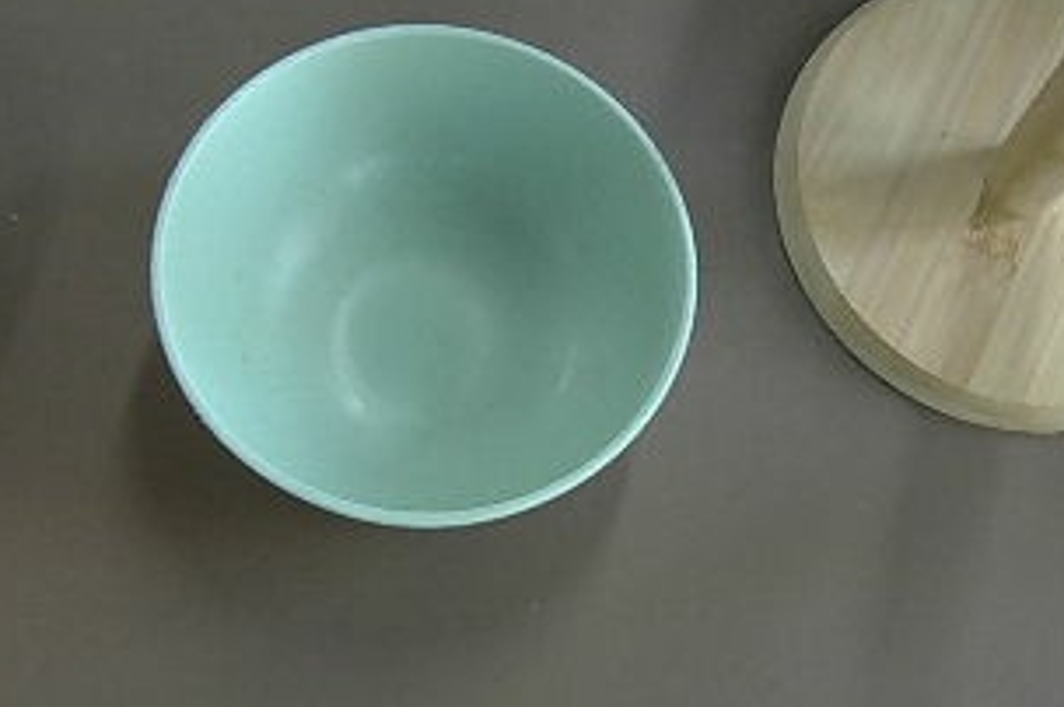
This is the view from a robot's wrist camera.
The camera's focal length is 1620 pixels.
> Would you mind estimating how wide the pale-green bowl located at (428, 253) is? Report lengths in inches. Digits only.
5.3
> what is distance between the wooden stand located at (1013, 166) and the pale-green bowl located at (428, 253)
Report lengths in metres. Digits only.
0.167
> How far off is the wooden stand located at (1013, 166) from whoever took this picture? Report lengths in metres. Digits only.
0.461
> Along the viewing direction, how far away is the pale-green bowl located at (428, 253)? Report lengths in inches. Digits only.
17.8
